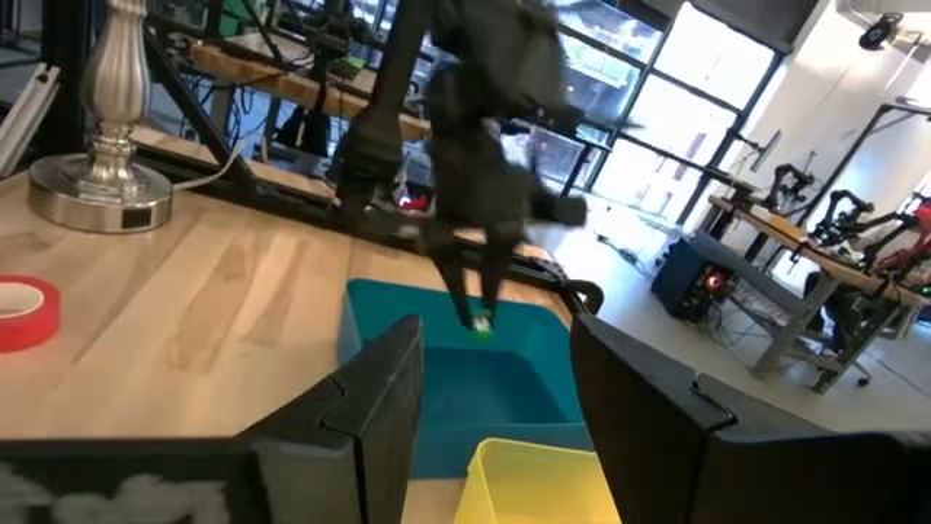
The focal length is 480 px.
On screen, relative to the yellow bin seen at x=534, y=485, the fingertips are higher.
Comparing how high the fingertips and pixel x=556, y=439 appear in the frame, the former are higher.
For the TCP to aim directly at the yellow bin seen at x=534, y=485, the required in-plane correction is 4.5 cm right and 24.0 cm down.
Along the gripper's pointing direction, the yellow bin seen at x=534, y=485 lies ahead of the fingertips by 19.1 cm.
